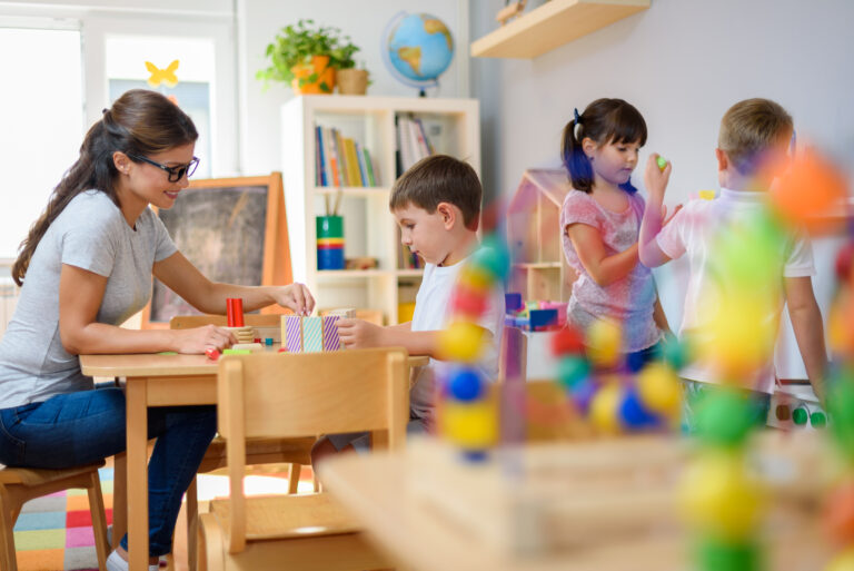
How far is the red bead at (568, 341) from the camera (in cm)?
65.3
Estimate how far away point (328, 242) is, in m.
4.07
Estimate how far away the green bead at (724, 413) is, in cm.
44.5
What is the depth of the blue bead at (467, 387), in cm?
58.6
